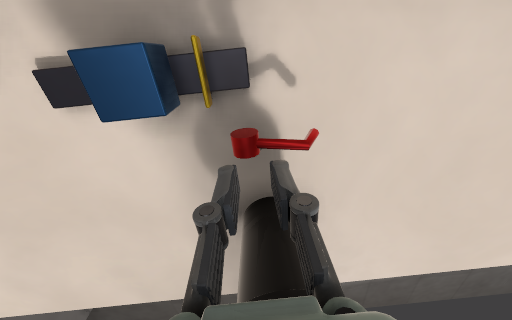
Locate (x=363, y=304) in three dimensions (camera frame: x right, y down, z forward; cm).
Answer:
(119.0, 160.0, 216.1)

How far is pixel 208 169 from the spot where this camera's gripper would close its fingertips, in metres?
0.132

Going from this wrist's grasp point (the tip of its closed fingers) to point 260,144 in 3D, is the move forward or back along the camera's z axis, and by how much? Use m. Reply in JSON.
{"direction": "forward", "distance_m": 0.039}

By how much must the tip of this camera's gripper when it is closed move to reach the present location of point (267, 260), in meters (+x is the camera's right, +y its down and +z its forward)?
(0.012, 0.078, 0.055)

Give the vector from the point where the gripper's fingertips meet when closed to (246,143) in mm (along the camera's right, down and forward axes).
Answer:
(-8, -34, 34)

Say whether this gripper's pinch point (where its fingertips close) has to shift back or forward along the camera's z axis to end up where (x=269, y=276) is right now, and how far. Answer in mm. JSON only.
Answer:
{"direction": "forward", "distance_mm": 40}

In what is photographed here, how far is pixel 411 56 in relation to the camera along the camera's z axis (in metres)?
0.200

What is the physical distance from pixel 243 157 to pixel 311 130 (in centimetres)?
6.8

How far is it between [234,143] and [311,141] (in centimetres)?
6.7

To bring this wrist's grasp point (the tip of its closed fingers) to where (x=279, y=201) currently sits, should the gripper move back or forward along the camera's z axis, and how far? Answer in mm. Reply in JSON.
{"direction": "back", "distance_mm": 29}

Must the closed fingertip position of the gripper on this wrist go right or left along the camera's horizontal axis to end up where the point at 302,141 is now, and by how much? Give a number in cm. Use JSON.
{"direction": "right", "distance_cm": 3.9}

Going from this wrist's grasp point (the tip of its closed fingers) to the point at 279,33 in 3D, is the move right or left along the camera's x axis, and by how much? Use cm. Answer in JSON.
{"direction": "right", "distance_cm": 2.3}

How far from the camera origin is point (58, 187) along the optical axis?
0.836 feet

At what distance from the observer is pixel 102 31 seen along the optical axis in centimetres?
17.7

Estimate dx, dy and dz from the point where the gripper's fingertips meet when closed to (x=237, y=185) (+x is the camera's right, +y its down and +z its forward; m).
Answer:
(-0.013, -0.001, 0.006)

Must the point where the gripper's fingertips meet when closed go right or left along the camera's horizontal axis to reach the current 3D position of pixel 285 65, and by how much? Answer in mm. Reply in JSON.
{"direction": "right", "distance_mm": 30}

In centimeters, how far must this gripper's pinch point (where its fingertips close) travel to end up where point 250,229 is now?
12.3

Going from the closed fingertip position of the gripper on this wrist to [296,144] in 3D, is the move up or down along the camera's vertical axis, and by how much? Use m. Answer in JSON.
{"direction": "up", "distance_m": 0.032}

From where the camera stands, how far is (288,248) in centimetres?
19.9
